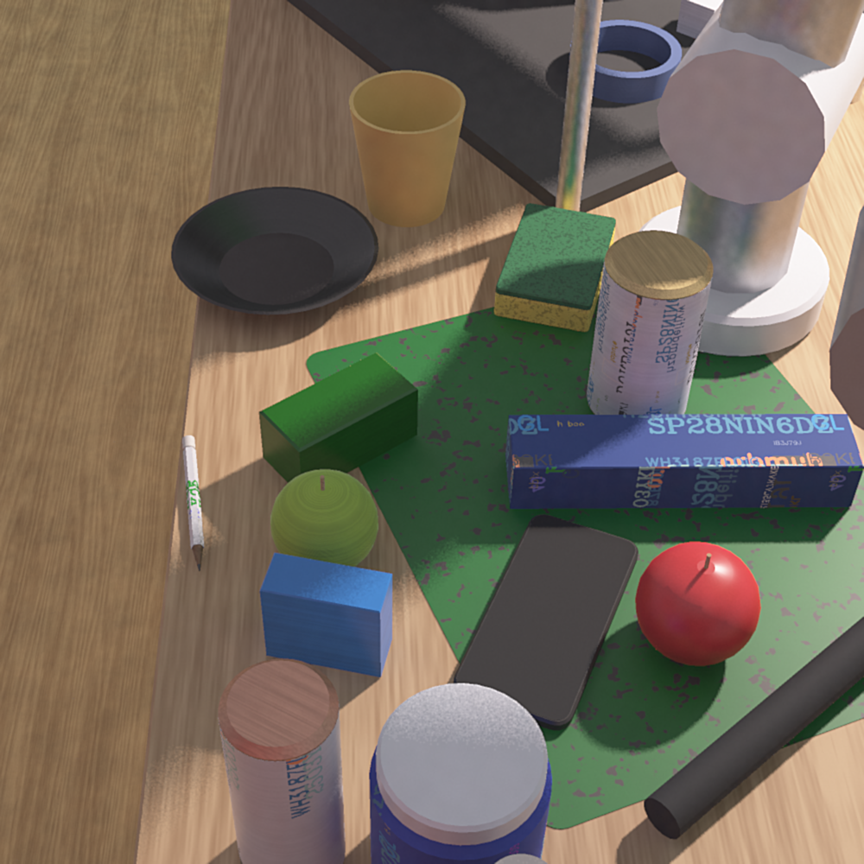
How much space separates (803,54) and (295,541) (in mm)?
416

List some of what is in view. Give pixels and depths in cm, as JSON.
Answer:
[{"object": "can", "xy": [648, 324], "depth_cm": 87.2}, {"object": "box", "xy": [327, 614], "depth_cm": 77.4}]

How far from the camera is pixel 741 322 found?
97.4 centimetres

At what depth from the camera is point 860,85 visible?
4.002 feet

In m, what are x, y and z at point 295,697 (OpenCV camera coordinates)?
(-0.060, 0.117, 0.635)

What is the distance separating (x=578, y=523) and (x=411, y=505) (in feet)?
0.339

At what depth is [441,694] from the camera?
0.677 meters

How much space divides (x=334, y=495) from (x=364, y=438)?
86 millimetres

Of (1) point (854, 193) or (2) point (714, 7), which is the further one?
(2) point (714, 7)

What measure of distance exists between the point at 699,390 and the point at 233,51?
1.819 feet

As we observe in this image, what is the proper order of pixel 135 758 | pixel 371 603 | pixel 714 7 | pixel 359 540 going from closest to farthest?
pixel 371 603 → pixel 359 540 → pixel 714 7 → pixel 135 758

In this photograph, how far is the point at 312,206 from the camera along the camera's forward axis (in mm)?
1085

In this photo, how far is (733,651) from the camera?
787 millimetres

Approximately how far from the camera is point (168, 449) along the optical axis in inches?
77.12

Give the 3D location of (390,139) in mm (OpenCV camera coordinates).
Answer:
(-29, -208, 1028)

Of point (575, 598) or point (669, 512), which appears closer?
point (575, 598)

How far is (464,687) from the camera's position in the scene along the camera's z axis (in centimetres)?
68.0

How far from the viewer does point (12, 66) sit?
2.634m
